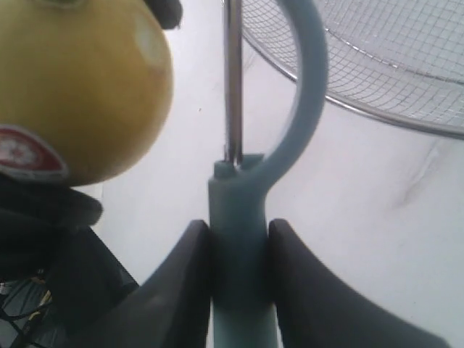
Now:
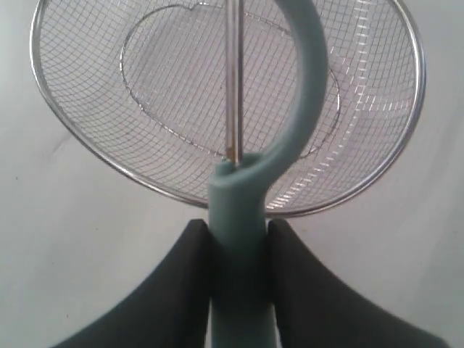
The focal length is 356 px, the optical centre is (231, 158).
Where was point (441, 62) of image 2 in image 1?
out of view
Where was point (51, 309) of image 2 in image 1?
hidden
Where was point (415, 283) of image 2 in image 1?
out of view
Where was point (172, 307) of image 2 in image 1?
on the gripper
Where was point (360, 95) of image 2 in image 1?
out of view
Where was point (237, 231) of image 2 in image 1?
moved
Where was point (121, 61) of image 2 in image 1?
out of view
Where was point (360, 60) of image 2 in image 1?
out of view
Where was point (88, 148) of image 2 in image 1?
[275, 66]
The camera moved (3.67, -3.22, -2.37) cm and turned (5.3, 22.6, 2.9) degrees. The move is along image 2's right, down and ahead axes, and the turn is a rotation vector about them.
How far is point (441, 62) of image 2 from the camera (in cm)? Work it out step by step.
Same point in image 1: out of view, so can't triangulate
Depth ~ 28.9 cm
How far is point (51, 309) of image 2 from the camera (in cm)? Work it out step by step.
Same point in image 1: hidden, so can't triangulate
Depth ~ 31.5 cm
